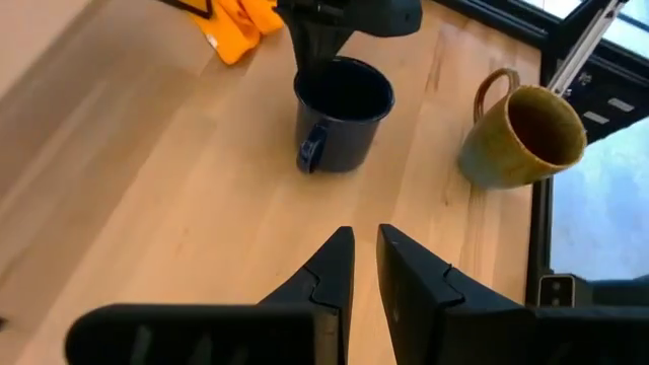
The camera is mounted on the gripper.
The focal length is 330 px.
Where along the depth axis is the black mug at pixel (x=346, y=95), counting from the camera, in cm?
About 35.4 centimetres.

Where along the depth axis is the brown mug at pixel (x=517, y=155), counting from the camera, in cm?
About 33.7 centimetres.

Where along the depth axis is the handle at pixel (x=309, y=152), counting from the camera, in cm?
About 32.9 centimetres.

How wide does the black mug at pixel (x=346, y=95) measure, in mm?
About 88 millimetres.

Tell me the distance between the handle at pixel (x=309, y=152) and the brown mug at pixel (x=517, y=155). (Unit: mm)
About 214 millimetres.

